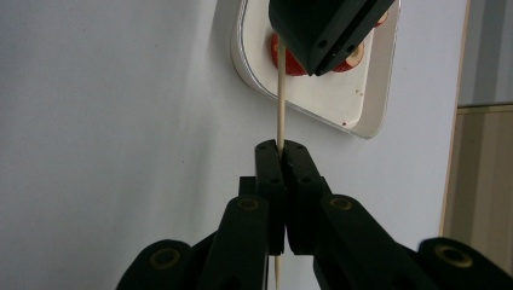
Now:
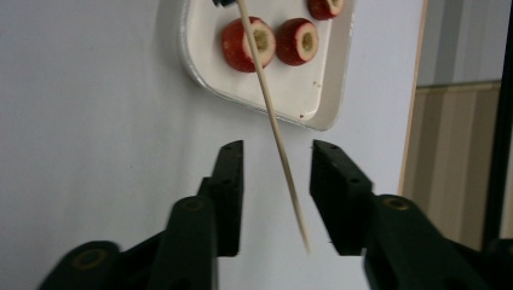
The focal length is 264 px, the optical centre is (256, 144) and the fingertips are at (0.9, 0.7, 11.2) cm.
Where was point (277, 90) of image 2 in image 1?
[321, 96]
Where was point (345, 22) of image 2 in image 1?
[389, 32]
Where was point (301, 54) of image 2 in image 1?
[348, 60]
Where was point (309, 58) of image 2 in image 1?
[355, 64]
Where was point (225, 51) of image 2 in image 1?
[274, 54]
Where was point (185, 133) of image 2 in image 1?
[234, 132]
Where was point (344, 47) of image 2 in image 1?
[388, 55]
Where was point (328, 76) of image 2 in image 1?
[371, 85]
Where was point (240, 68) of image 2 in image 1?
[288, 70]
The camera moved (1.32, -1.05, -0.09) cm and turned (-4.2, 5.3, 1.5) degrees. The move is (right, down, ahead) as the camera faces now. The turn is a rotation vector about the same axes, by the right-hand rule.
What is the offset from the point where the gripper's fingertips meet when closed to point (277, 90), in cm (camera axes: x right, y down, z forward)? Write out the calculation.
Same point in image 1: (321, 96)
Lens distortion: small
With the camera's turn undone = (321, 96) rotated by (4.2, -5.3, -1.5) degrees = (295, 75)
Disparity in x = 295 - 277 = 18 px
Pixels from centre = 295 - 256 = 39 px
Depth = (focal length * move right - pixels from centre * move ahead) / disparity = (264 * 1.32 - 39 * (-0.09)) / 18 = (348.48 - (-3.51)) / 18 = 351.99 / 18 = 19.6 cm
Right of the camera = (x - centre x) * depth / focal length = (277 - 256) * 19.6 / 264 = 1.6 cm
Down from the camera = (y - centre y) * depth / focal length = (90 - 144) * 19.6 / 264 = -4.0 cm
From the fingertips = (right, down, depth) - fingertips = (1.6, -4.0, 19.6) - (0.9, 0.7, 11.2) = (0.7, -4.7, 8.4) cm
Would closing now pinch that exact spot? no
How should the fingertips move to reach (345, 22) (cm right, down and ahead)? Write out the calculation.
Same point in image 1: (389, 32)
Lens distortion: small, but there's too little parallax to triangulate reliably
Depth ~ 22.7 cm
Right of the camera ~ 7.8 cm
Down from the camera ~ -10.6 cm
From the fingertips = (right, down, depth) - fingertips = (7.8, -10.6, 22.7) - (0.9, 0.7, 11.2) = (6.9, -11.3, 11.5) cm
Would closing now pinch that exact spot? no
